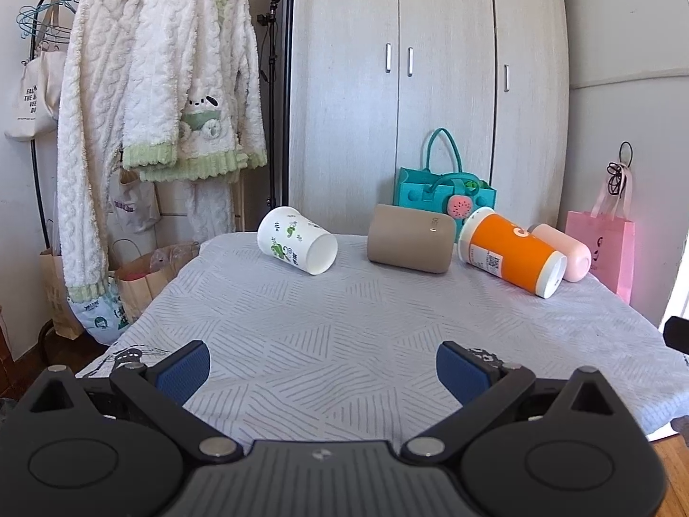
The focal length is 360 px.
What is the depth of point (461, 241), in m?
0.443
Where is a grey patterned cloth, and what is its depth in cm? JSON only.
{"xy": [363, 329], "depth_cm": 30.8}
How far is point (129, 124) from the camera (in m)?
0.626
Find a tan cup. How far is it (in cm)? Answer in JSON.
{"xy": [410, 245], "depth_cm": 41.6}
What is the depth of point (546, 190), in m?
1.128
